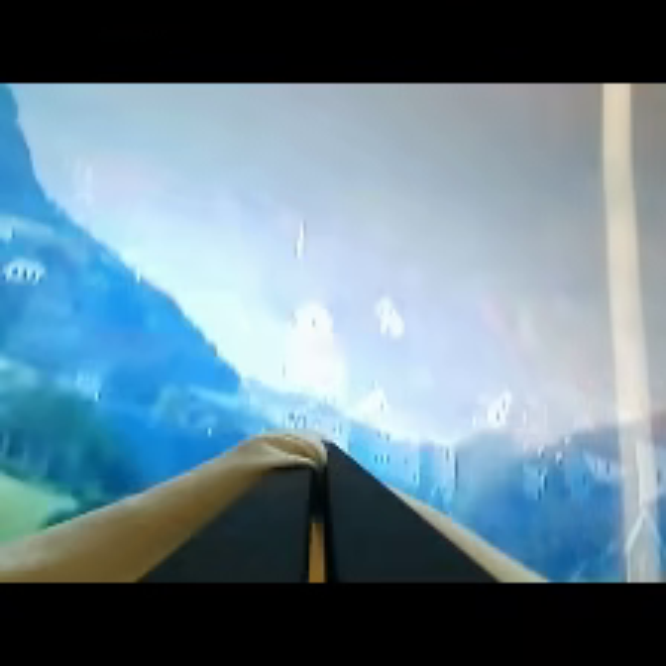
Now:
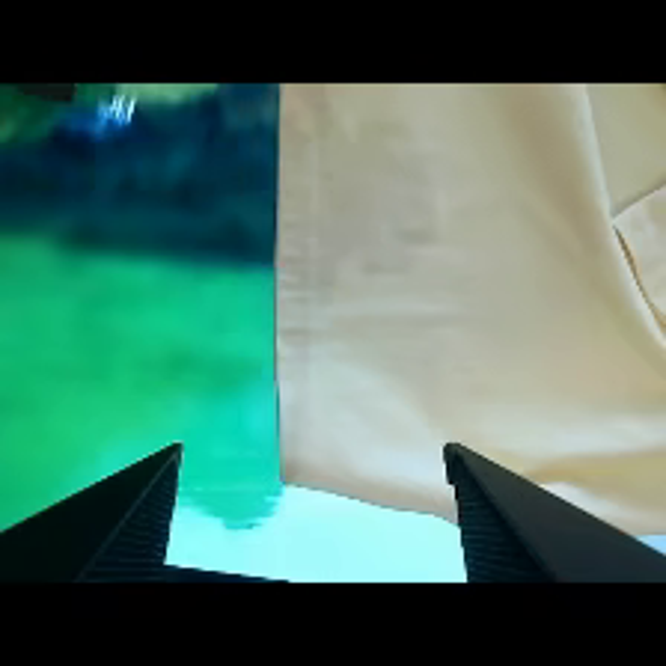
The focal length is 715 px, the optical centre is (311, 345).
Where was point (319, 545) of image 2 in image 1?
out of view
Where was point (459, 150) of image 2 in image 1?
out of view
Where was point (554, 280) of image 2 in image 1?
out of view
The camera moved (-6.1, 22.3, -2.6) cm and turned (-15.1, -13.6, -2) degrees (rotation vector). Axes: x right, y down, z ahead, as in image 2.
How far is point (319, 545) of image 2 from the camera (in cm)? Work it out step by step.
Match in image 1: out of view, so can't triangulate
Depth ≈ 34.5 cm
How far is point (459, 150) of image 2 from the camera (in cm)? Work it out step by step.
Match in image 1: out of view, so can't triangulate
Depth ≈ 37.3 cm
